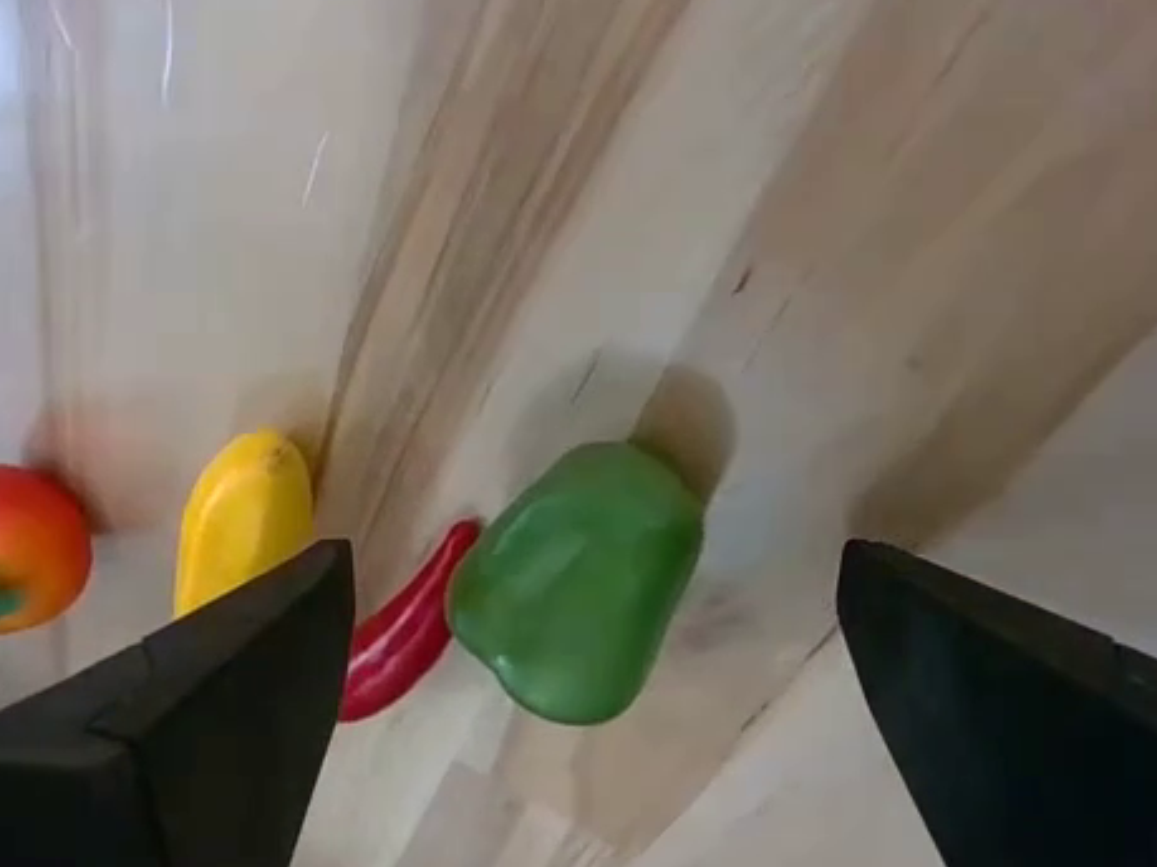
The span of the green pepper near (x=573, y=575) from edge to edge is 36 mm.
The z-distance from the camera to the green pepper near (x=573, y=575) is 103 mm.
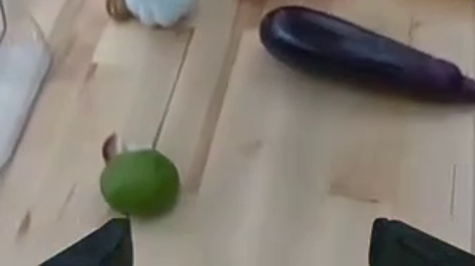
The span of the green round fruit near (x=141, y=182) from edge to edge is 52 mm.
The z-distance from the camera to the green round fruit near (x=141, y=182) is 339 mm.
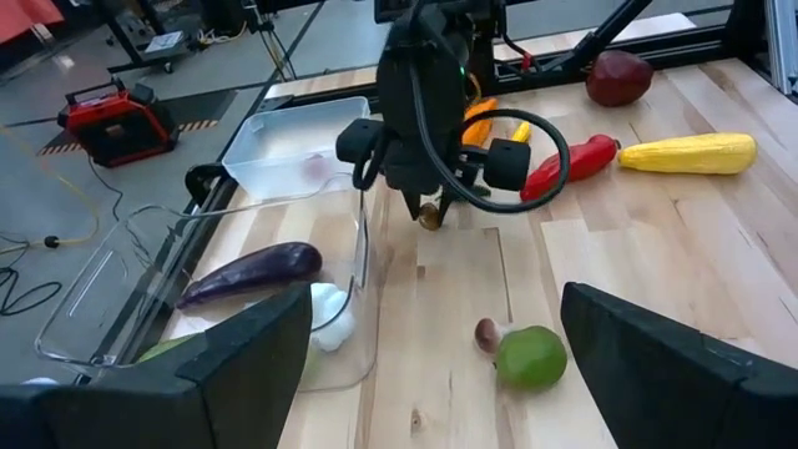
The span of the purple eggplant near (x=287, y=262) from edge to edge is 37 mm.
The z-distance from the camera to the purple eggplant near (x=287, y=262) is 409 mm.
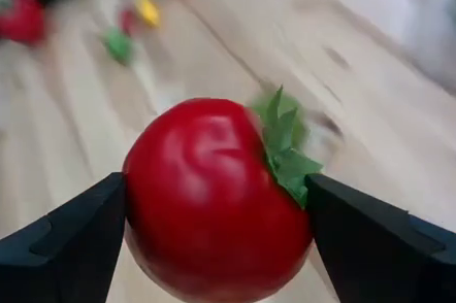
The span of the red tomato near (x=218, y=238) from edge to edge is 47 mm.
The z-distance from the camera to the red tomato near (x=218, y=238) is 89 mm.
